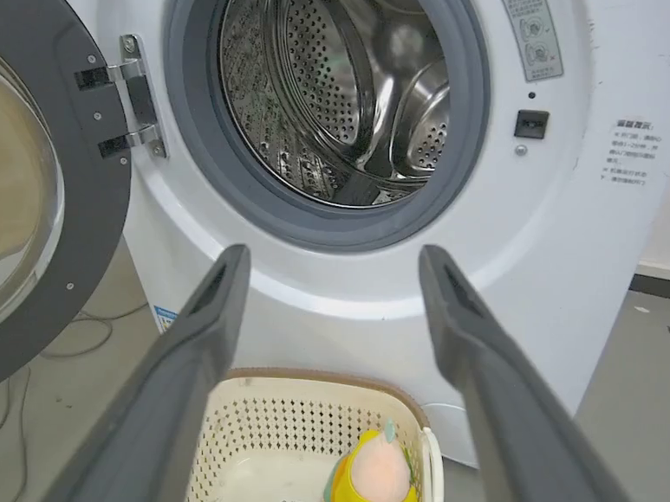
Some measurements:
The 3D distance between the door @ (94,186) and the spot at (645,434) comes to 81.3 cm.
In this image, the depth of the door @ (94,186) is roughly 46.0 cm.
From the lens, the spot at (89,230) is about 47.4 cm away.
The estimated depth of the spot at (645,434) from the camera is 62.5 cm.
